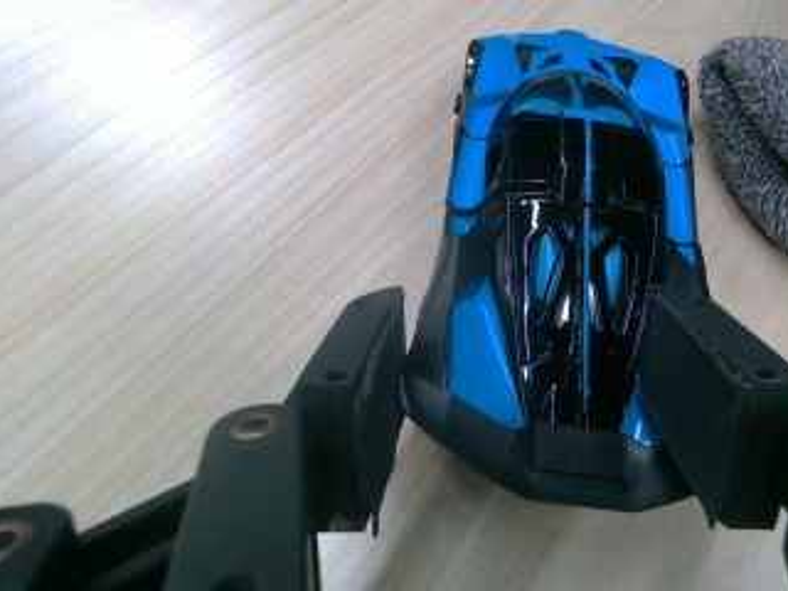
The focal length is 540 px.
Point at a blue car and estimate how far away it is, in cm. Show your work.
Position in the image: (572, 222)
Endpoints: (439, 257), (702, 280)
Size in the image = sqrt((702 - 439)^2 + (280 - 257)^2) = 264 px
True size ≈ 5.2 cm
Distance from the camera = focal length * true size / size in the image = 540 * 5.2 / 264 = 10.6 cm
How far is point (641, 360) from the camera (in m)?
0.094
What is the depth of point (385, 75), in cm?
18.9
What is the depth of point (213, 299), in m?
0.143
